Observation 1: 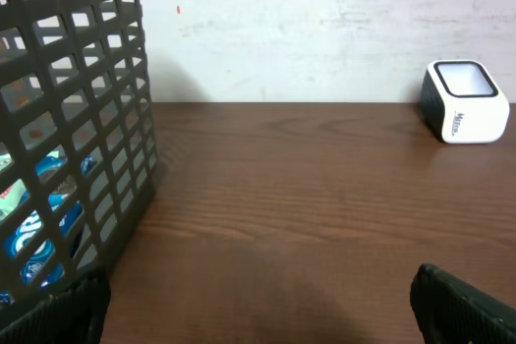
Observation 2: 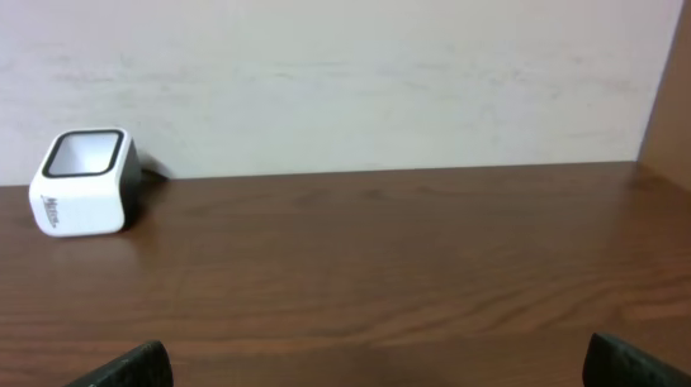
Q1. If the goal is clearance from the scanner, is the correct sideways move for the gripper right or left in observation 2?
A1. Right

